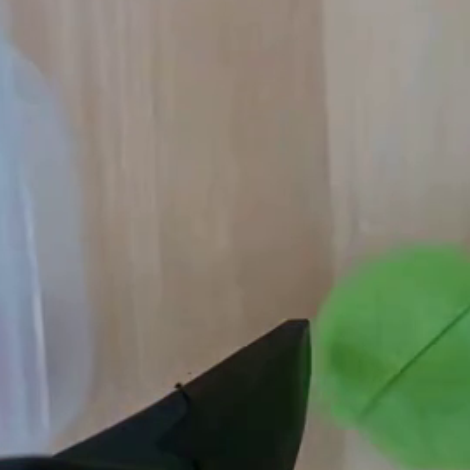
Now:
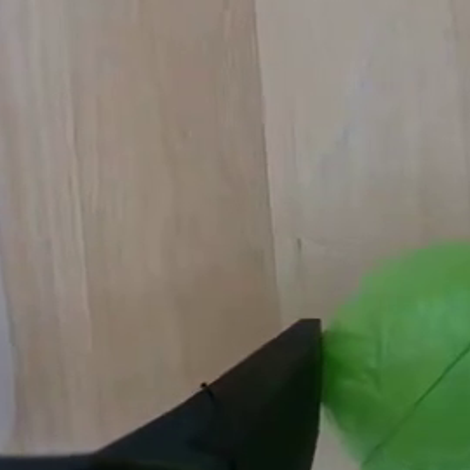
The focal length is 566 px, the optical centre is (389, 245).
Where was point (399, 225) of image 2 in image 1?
[446, 210]
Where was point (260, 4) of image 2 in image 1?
[327, 6]
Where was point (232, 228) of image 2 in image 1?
[294, 207]
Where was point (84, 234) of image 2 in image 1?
[158, 207]
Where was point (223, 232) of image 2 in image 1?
[286, 210]
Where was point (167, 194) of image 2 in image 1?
[236, 174]
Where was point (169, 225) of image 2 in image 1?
[237, 202]
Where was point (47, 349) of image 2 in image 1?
[120, 311]
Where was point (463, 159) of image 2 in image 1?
out of view
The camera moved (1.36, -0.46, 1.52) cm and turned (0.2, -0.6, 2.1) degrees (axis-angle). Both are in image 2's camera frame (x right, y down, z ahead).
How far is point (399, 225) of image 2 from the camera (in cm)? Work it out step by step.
In image 1: (446, 210)
Lens distortion: small
Corrected for the turn = (446, 210) rotated by (-0.2, 0.6, -2.1) degrees = (451, 210)
Shift in x = 451 - 399 = 52 px
Pixels from centre = 451 - 389 = 62 px
Depth = (focal length · move right - pixels from centre · move ahead) / shift = (566 · 1.36 - 62 · 1.52) / 52 = (769.76 - 94.24) / 52 = 675.52 / 52 = 13.0 cm
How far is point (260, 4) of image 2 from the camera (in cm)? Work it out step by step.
In image 1: (327, 6)
Lens distortion: small
Corrected for the turn = (327, 6) rotated by (-0.2, 0.6, -2.1) degrees = (324, 11)
Shift in x = 324 - 260 = 64 px
Pixels from centre = 324 - 389 = -65 px
Depth = (focal length · move right - pixels from centre · move ahead) / shift = (566 · 1.36 - (-65) · 1.52) / 64 = (769.76 - (-98.8)) / 64 = 868.56 / 64 = 13.6 cm
